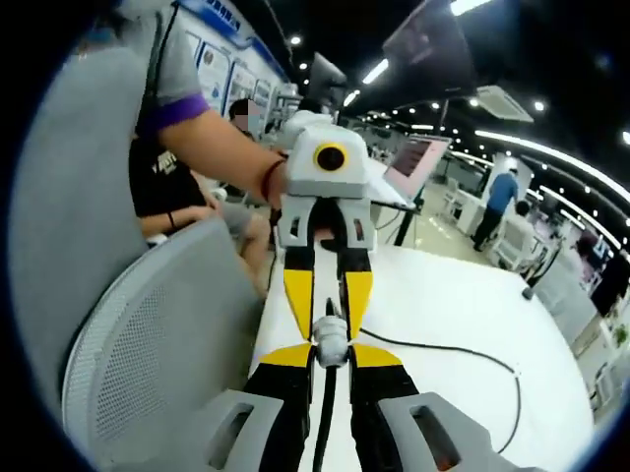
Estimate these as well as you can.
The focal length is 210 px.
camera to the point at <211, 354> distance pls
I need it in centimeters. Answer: Maybe 21.9 cm.
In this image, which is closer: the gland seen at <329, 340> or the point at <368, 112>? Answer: Looks like the gland seen at <329, 340>.
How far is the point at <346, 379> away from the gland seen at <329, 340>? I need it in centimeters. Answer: I get 20.9 cm.
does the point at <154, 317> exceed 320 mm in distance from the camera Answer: no
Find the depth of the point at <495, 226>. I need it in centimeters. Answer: I'd estimate 244.5 cm.
